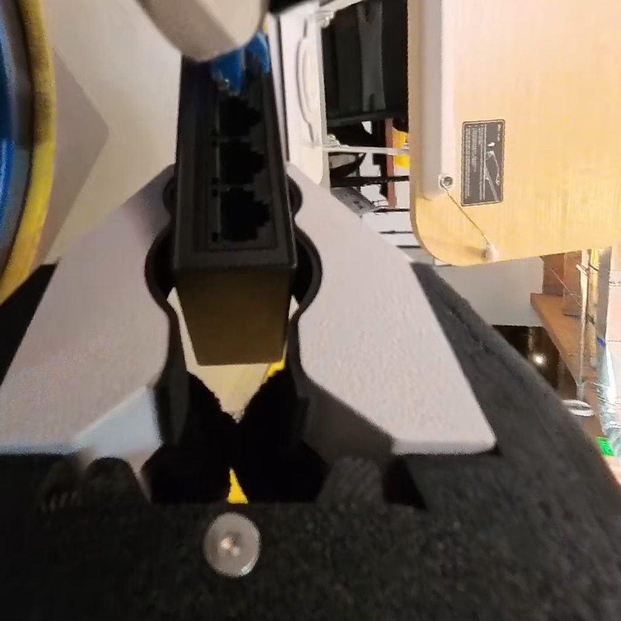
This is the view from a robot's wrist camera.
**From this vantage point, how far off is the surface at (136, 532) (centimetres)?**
5.4 cm

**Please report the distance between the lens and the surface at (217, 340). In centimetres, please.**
11.4 cm

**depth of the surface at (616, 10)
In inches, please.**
15.6 in

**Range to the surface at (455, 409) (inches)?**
3.0 in

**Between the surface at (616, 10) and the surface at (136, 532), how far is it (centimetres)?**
51.7 cm

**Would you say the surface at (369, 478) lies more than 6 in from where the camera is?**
No

